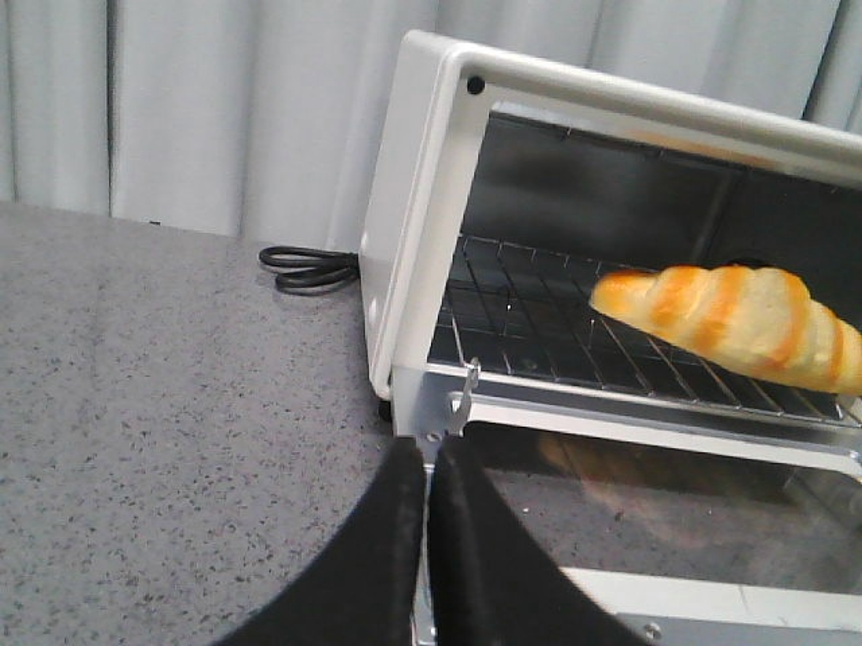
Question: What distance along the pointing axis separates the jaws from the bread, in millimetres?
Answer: The remaining forward travel before the fingers are even with the bread is 210 mm.

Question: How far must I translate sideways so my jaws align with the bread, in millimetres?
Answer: Measured left/right from the fingertips, the bread sits 164 mm to the right.

